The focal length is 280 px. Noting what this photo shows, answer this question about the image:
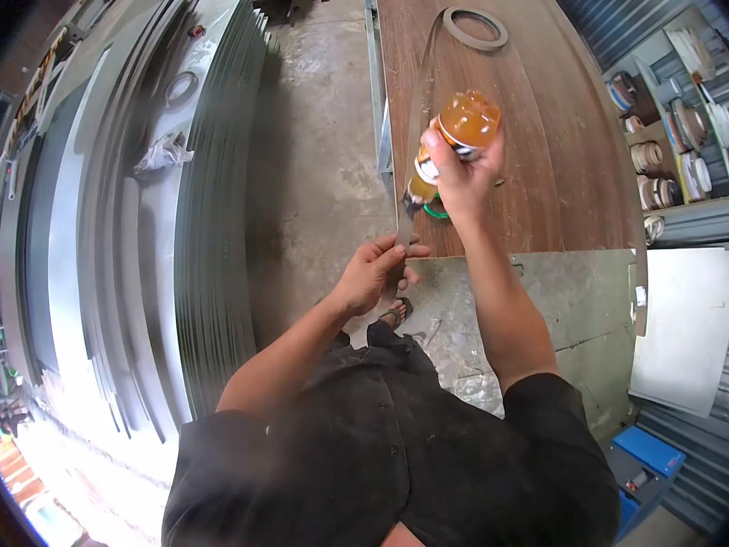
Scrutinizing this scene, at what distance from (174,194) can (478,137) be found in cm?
97.6

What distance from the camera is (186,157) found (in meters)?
0.800

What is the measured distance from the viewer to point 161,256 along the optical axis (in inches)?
30.58

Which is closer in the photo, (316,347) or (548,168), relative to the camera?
(316,347)

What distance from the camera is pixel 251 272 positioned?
138.5 centimetres

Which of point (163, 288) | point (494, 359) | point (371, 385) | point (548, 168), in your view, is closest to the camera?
point (494, 359)

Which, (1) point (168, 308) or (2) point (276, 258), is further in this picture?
(2) point (276, 258)

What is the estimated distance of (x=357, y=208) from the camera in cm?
137.7

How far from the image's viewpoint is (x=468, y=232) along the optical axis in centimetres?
29.4

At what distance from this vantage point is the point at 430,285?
140.8 cm

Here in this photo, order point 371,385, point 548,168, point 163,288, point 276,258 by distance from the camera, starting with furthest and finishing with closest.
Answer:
point 276,258 > point 163,288 > point 548,168 > point 371,385

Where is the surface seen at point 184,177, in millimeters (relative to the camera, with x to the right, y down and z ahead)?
(-678, -355, 843)

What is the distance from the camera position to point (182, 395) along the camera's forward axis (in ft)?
2.625

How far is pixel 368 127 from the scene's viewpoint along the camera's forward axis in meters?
1.413

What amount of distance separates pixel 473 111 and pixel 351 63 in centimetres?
176.9

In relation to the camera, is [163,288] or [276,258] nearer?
[163,288]

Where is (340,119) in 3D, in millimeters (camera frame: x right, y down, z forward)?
(-141, -863, 1402)

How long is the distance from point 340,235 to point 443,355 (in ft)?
2.751

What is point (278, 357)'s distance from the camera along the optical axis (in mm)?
341

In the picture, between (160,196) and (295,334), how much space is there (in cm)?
84.8

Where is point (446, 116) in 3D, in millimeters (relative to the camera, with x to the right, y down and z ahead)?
(73, -142, 217)

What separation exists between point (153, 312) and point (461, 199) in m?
1.024

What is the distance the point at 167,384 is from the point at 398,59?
1.273m
